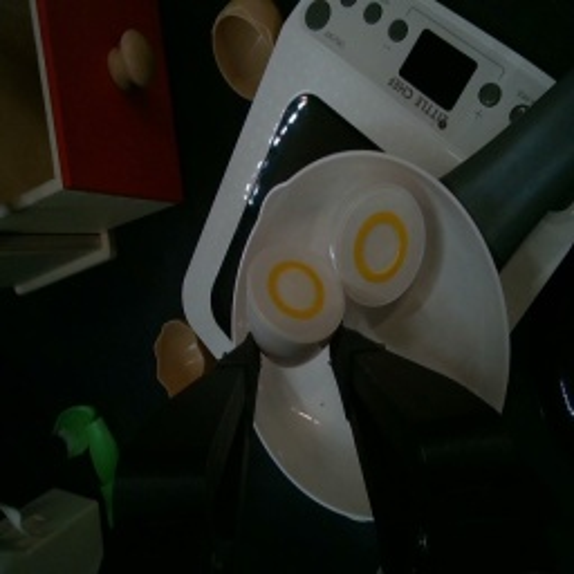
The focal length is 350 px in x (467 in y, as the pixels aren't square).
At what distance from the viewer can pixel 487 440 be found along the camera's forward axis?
7.2cm

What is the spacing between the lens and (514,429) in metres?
0.195

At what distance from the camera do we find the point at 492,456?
0.072 metres
